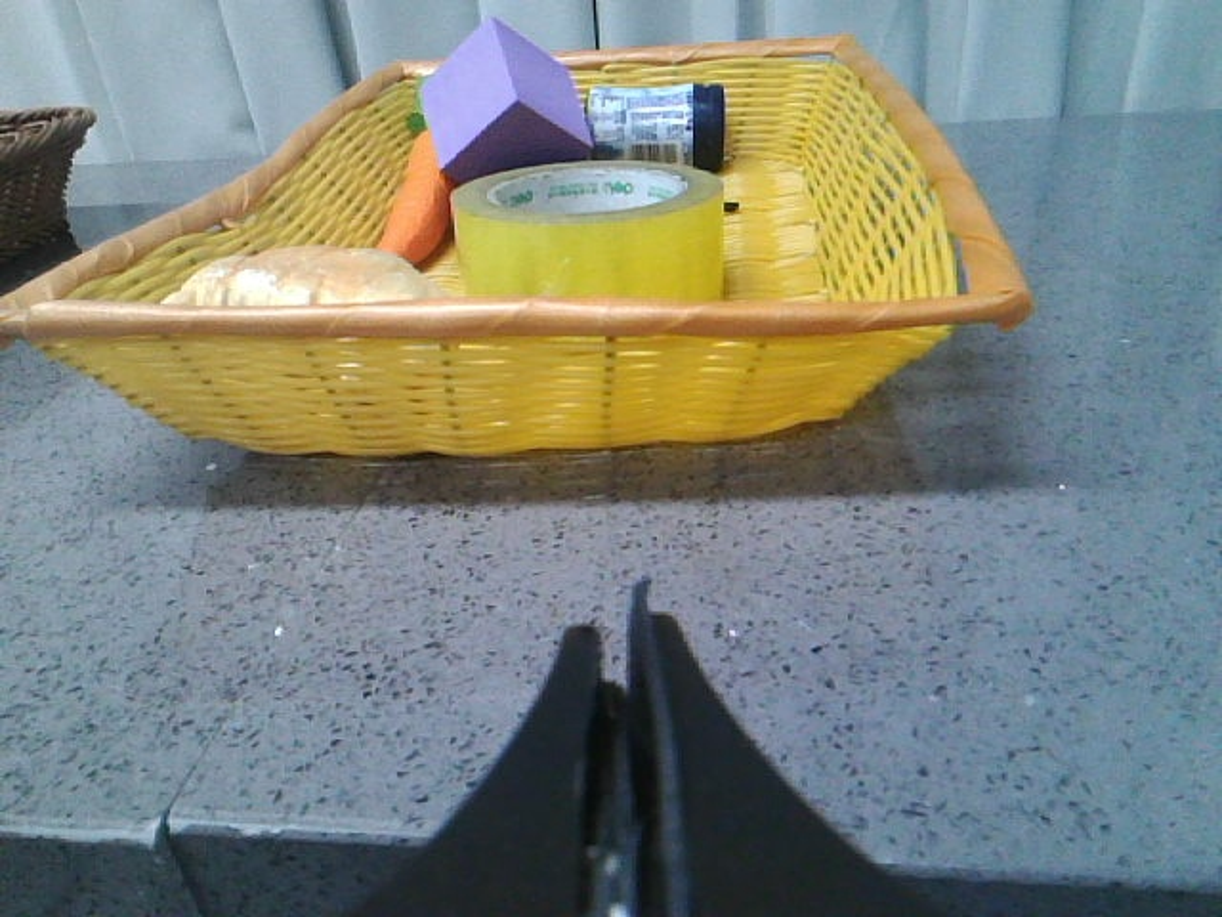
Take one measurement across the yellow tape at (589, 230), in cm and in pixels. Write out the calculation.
Actual size ≈ 10.4 cm
Edges: (454, 225), (721, 232)
Size in pixels = √((721 − 454)² + (232 − 225)²) = 267 px
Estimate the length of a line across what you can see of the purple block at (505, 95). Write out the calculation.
Actual size ≈ 8.2 cm
Edges: (425, 112), (573, 81)
Size in pixels = √((573 − 425)² + (112 − 81)²) = 151 px
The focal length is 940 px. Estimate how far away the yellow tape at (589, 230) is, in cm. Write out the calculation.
Distance from the camera = focal length × actual size / size in pixels = 940 × 10.4 / 267 = 36.6 cm
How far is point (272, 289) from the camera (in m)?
0.30
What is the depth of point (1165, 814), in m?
0.18
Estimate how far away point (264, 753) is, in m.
0.21
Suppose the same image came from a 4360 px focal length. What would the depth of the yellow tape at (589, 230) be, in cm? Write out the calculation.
Distance from the camera = focal length × actual size / size in pixels = 4360 × 10.4 / 267 = 169.8 cm
